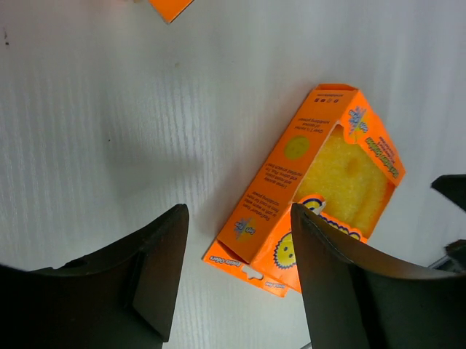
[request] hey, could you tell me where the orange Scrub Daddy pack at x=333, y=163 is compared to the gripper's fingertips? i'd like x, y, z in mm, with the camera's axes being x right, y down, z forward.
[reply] (63, -27, 37)
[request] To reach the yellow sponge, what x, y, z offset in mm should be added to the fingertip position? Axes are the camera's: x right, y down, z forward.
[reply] (71, -20, 44)
